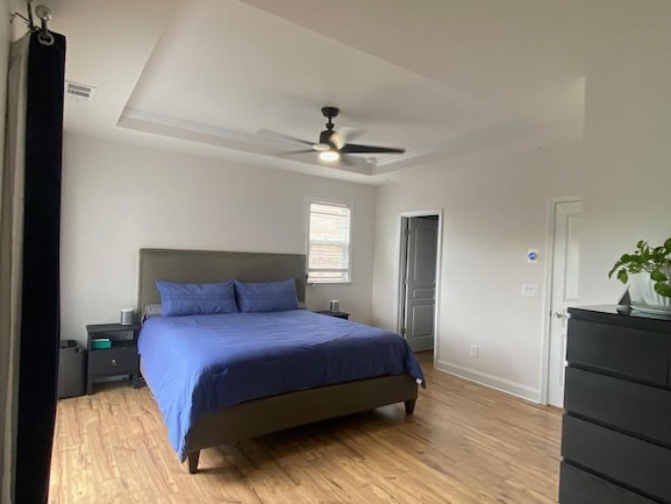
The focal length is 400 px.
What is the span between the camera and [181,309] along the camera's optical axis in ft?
13.6

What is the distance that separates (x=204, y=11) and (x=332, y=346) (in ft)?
7.59

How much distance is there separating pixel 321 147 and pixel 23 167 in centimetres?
215

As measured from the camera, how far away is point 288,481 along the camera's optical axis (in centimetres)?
248

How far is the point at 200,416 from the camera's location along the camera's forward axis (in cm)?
247

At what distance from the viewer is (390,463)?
2.71m

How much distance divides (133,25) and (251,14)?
593mm

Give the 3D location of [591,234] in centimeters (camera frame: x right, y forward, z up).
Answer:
(142, 224, 10)

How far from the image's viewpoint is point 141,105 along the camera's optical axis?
11.8 feet

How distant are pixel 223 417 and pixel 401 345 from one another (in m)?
1.60

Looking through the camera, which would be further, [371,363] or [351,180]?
[351,180]

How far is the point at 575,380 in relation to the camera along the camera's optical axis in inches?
68.7

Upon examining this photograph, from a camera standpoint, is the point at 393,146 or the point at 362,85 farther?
the point at 393,146

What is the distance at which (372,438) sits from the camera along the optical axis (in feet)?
10.1

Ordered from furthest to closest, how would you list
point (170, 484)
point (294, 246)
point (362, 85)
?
point (294, 246) → point (362, 85) → point (170, 484)

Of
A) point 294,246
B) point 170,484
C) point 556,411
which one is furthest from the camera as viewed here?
point 294,246

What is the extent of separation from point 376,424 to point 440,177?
3.18m

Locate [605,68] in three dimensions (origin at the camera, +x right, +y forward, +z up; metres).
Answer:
(1.48, 2.22, 1.00)

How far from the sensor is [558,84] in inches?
98.0

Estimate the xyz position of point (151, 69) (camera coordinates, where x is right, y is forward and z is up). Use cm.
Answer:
(-128, 287, 128)

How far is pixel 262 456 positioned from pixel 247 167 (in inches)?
135

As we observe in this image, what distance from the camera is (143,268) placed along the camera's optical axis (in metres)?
4.35
